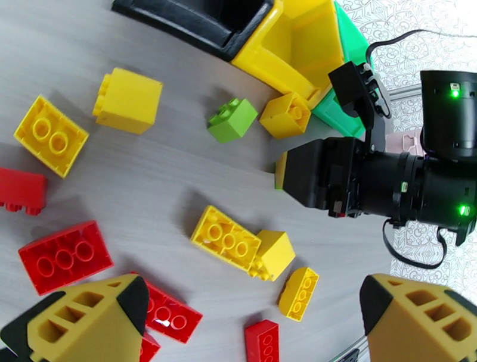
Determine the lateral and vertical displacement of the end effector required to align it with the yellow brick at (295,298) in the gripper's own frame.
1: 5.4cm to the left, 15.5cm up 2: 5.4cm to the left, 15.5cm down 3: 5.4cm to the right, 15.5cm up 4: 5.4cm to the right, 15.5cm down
4
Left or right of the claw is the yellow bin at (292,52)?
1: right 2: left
1
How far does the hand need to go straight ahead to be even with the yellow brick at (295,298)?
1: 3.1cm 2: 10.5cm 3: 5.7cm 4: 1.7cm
2
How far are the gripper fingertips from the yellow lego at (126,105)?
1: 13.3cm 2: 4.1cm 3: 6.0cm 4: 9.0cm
1
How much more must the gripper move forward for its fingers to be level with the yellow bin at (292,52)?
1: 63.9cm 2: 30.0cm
2
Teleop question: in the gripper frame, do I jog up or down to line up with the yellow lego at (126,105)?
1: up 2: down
1
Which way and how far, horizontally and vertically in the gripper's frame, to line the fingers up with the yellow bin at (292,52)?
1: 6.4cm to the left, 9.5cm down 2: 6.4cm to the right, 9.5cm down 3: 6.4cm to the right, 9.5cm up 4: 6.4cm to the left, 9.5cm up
3
